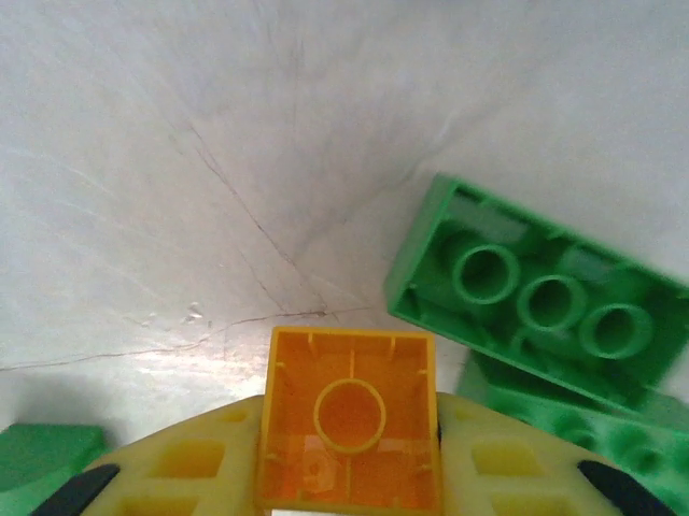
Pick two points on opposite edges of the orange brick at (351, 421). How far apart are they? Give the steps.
True size: about 3.1 cm
Edges: (263, 417), (436, 425)
Size in the image = sqrt((436 - 263)^2 + (425 - 417)^2) = 173 px
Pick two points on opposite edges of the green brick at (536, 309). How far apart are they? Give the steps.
True size: about 3.1 cm
Edges: (511, 365), (572, 231)
Size in the image = sqrt((572 - 511)^2 + (365 - 231)^2) = 147 px
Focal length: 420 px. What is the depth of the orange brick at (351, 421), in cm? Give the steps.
Depth = focal length * true size / size in the image = 420 * 3.1 / 173 = 7.5 cm
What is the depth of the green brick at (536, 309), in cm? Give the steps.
Depth = focal length * true size / size in the image = 420 * 3.1 / 147 = 8.9 cm
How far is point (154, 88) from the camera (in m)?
0.101
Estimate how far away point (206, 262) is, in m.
0.113
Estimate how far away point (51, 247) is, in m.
0.113
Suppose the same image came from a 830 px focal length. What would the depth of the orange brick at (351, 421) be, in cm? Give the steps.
Depth = focal length * true size / size in the image = 830 * 3.1 / 173 = 14.9 cm
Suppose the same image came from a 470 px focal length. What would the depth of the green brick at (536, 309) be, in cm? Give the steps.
Depth = focal length * true size / size in the image = 470 * 3.1 / 147 = 9.9 cm
